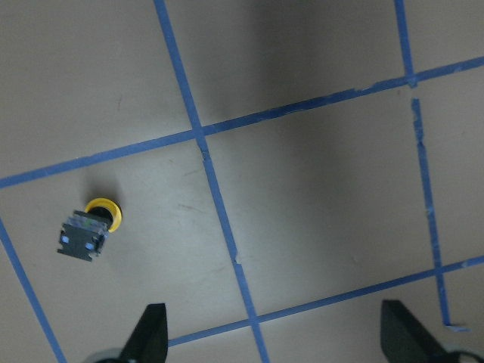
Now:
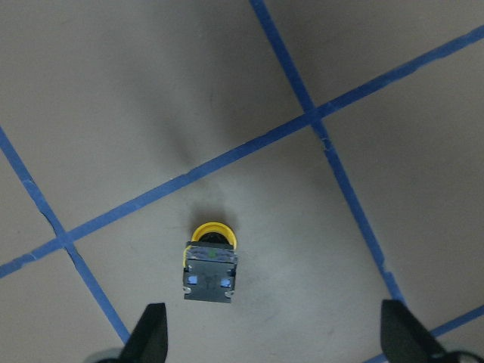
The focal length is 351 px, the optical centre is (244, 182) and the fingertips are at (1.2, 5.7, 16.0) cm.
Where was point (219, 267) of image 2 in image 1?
[87, 234]
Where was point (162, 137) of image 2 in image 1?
[75, 124]
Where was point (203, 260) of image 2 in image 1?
[76, 227]
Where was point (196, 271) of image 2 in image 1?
[68, 234]
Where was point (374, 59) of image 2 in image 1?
[254, 99]
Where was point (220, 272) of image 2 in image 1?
[86, 238]
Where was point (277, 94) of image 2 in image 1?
[172, 110]
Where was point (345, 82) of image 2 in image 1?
[228, 112]
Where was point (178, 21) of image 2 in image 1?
[103, 34]
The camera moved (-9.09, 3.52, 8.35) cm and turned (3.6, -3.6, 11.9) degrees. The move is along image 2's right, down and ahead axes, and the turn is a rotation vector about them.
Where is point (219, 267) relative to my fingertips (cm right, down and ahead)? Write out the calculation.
In image 1: (87, 234)
Lens distortion: small
Corrected for the turn = (87, 234) rotated by (-3.6, 3.6, -11.9) degrees = (127, 284)
Disparity in x = 127 − 219 = -92 px
Pixels from centre = 127 − 244 = -117 px
Depth = (focal length × move right − pixels from centre × move ahead) / disparity = (351 × (-9.09) − (-117) × 8.35) / (-92) = (-3190.59 − (-976.95)) / (-92) = -2213.64 / (-92) = 24.1 cm
Right of the camera = (x − centre x) × depth / focal length = (219 − 244) × 24.1 / 351 = -1.7 cm
Down from the camera = (y − centre y) × depth / focal length = (267 − 182) × 24.1 / 351 = 5.8 cm
Offset = (right, down, depth) − fingertips = (-1.7, 5.8, 24.1) − (1.2, 5.7, 16.0) = (-2.9, 0.1, 8.1) cm
If I closed now, would that point be between the fingertips? no
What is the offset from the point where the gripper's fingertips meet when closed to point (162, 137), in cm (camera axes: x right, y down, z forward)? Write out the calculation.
In image 1: (75, 124)
Lens distortion: small
Corrected for the turn = (75, 124) rotated by (-3.6, 3.6, -11.9) degrees = (96, 180)
Disparity in x = 96 − 162 = -66 px
Pixels from centre = 96 − 244 = -148 px
Depth = (focal length × move right − pixels from centre × move ahead) / disparity = (351 × (-9.09) − (-148) × 8.35) / (-66) = (-3190.59 − (-1235.8)) / (-66) = -1954.79 / (-66) = 29.6 cm
Right of the camera = (x − centre x) × depth / focal length = (162 − 244) × 29.6 / 351 = -6.9 cm
Down from the camera = (y − centre y) × depth / focal length = (137 − 182) × 29.6 / 351 = -3.8 cm
Offset = (right, down, depth) − fingertips = (-6.9, -3.8, 29.6) − (1.2, 5.7, 16.0) = (-8.1, -9.5, 13.6) cm
If I closed now, would that point be between the fingertips? no
